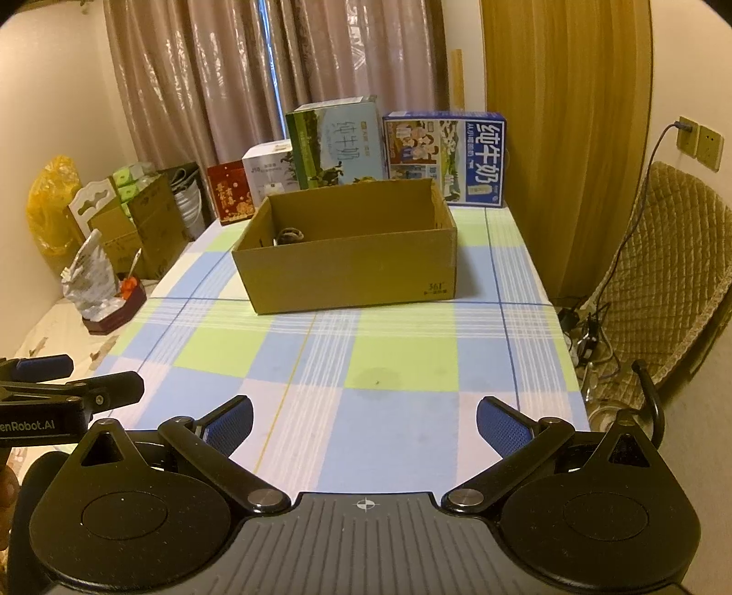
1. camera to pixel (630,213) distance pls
79.4 cm.
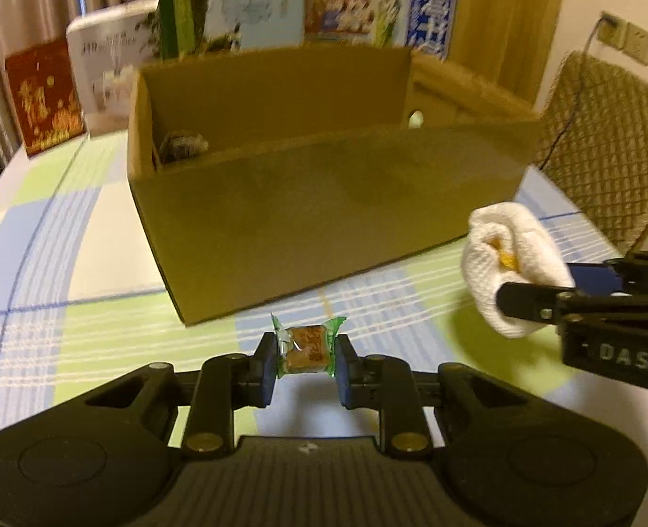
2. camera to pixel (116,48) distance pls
34.6 cm.
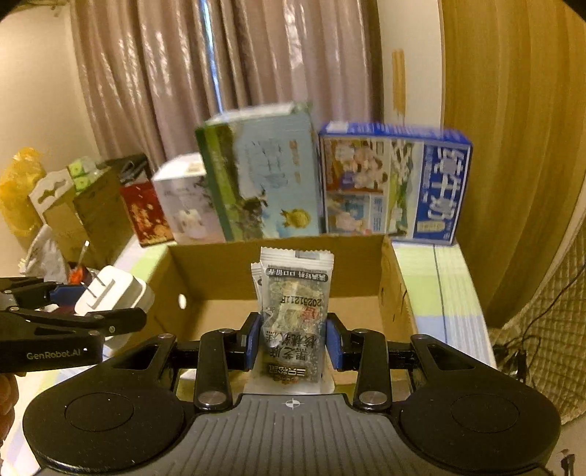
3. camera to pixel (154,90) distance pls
119.4 cm.
